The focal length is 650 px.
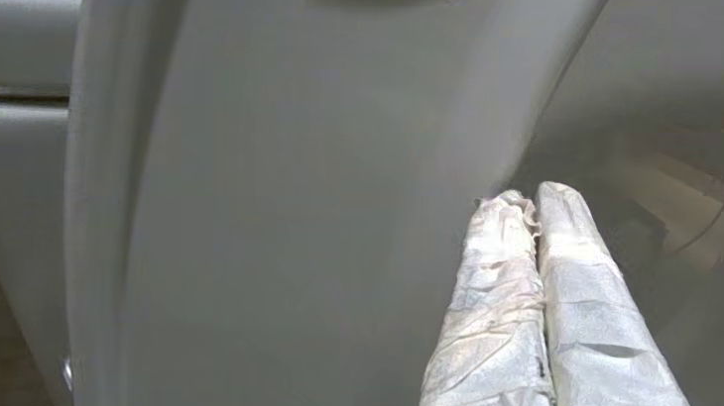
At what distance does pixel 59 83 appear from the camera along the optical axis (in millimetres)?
177

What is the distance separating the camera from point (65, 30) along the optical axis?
171mm

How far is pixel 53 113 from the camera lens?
181 millimetres

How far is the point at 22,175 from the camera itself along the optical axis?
188mm
